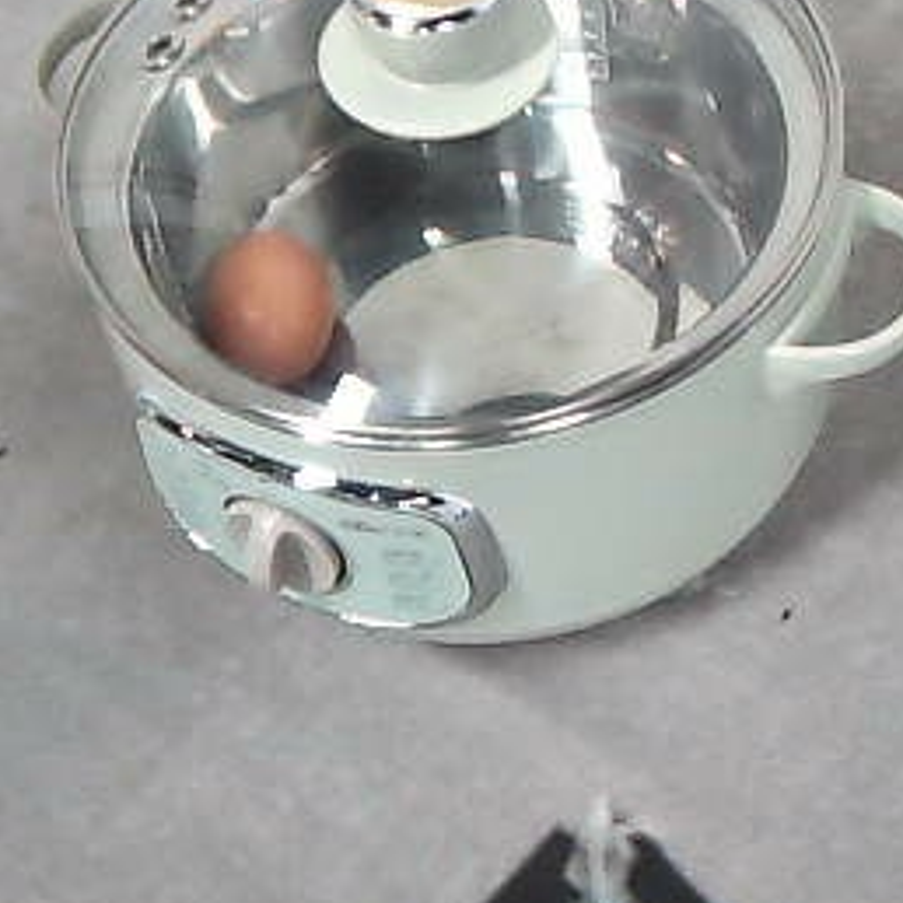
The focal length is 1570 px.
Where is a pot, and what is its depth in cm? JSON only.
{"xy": [463, 250], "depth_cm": 58.5}
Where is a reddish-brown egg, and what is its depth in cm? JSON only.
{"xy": [274, 302], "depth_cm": 51.0}
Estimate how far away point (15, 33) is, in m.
0.698
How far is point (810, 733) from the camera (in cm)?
52.1
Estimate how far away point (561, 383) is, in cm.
55.7
